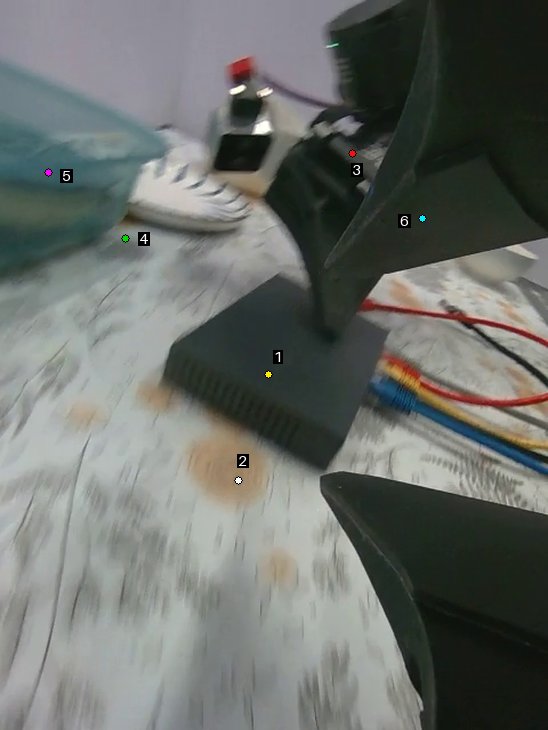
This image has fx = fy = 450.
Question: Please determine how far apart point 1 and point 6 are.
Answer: Approx. 153mm

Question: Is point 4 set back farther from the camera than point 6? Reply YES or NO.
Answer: YES

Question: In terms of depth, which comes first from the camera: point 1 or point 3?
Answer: Point 1

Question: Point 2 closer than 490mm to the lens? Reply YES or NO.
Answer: YES

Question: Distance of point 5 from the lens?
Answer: Approx. 248mm

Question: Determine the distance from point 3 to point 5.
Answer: Approx. 187mm

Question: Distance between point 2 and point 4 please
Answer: Approx. 254mm

